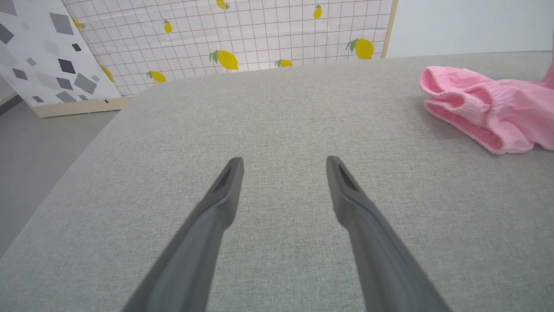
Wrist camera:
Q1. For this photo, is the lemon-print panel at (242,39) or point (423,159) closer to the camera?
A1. point (423,159)

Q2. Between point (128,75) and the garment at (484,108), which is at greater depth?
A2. point (128,75)

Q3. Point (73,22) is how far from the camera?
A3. roughly 80.1 centimetres

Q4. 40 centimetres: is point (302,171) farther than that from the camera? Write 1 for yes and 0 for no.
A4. 0

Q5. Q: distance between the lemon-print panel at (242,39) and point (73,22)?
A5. roughly 67.8 centimetres

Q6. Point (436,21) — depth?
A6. roughly 95.5 centimetres

